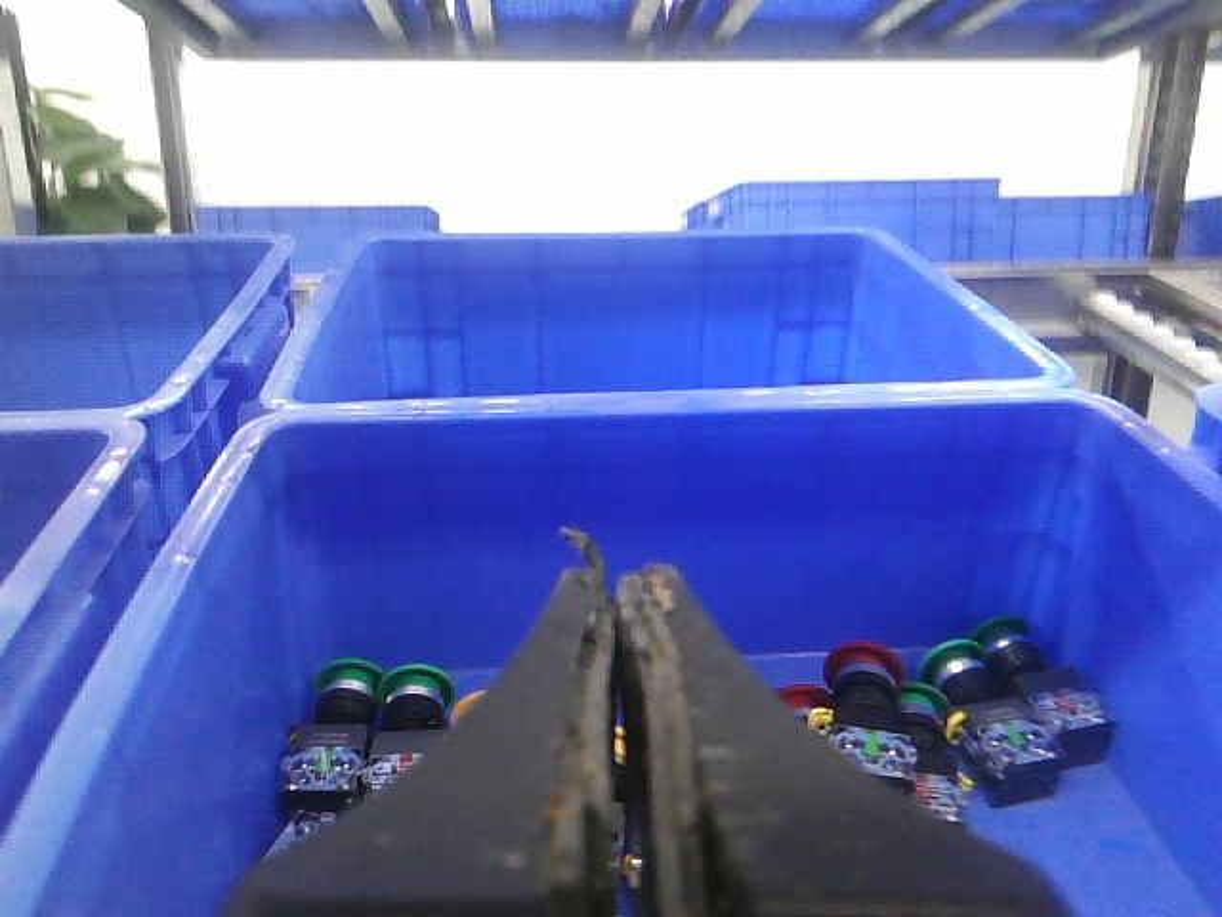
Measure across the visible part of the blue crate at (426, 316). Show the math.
Physical size: about 42.5 cm
Edges: (302, 322), (985, 305)
Size in the image = sqrt((985 - 302)^2 + (322 - 305)^2) = 683 px
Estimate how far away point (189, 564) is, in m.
0.339
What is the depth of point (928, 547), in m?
0.505
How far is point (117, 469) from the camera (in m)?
0.401
